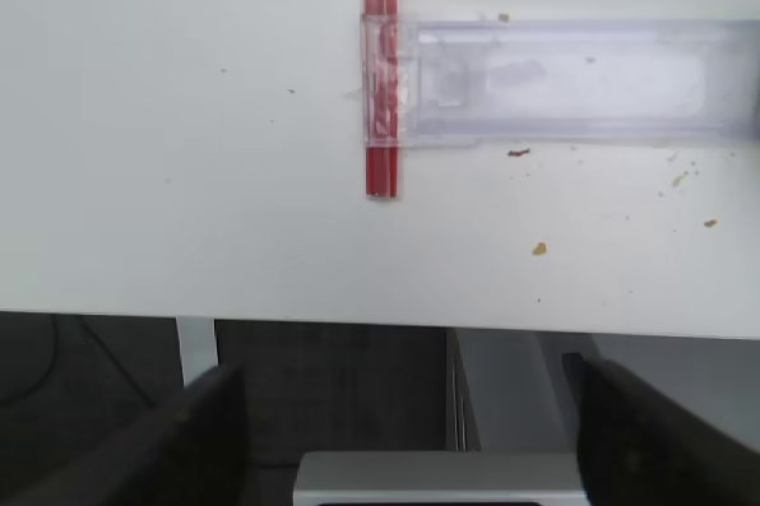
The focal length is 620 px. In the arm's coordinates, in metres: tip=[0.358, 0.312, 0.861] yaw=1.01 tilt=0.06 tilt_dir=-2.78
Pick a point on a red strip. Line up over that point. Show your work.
Red strip: at (389, 179)
Where the gripper would land: (423, 248)
Gap right in the image ≈ -0.012 m
Gap up in the image ≈ 0.024 m
Image right, in the arm's axes = (cos(yaw), sin(yaw)) = (cos(1.01), sin(1.01)) = (0.532, 0.847)
Image up, in the arm's axes = (-sin(yaw), cos(yaw)) = (-0.847, 0.532)
Move = gap right × image right + gap up × image up = -0.012 × (0.532, 0.847) + 0.024 × (-0.847, 0.532) = (-0.027, 0.003) m
Goal = tip + move = (0.358, 0.312) + (-0.027, 0.003) = (0.331, 0.315) m
Length of the move = √((-0.027)² + 0.003²) = 0.027 m
Already lined up (within 0.02 m)? 0.027 ≥ 0.02, so no
